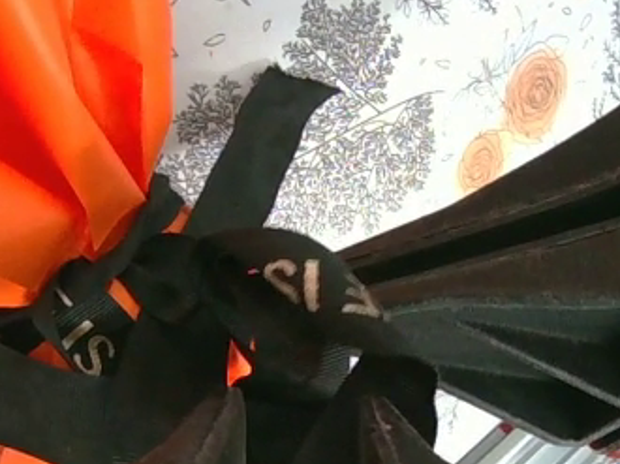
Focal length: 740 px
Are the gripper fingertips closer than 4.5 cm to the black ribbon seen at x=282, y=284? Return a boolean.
true
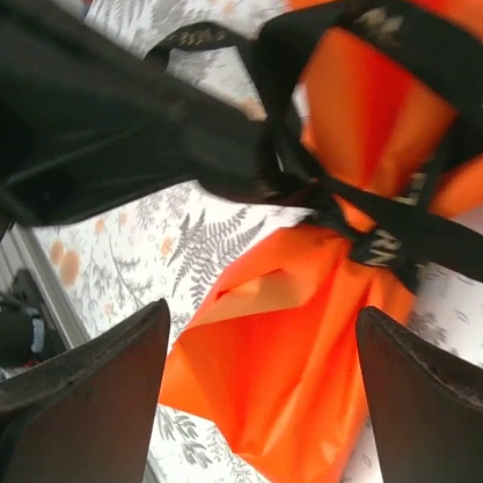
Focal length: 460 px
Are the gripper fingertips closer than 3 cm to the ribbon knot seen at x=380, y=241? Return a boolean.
false
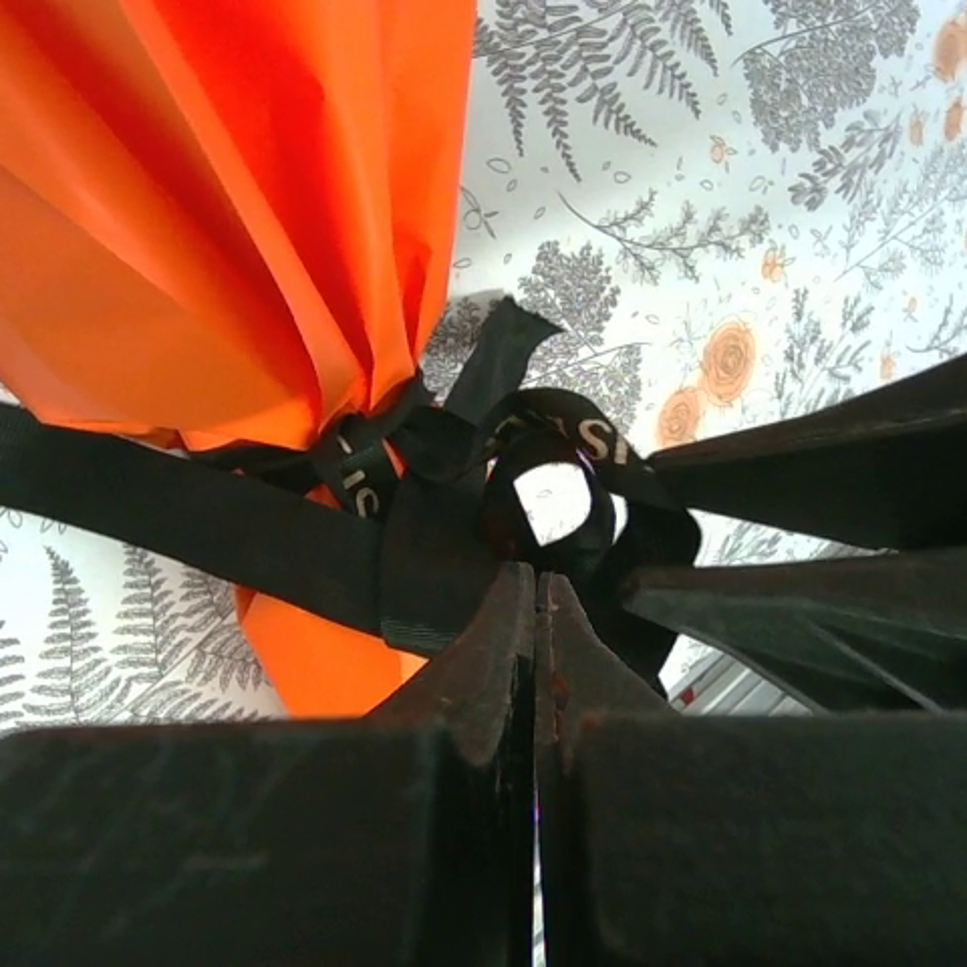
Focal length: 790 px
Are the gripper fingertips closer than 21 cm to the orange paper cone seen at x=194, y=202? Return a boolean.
true
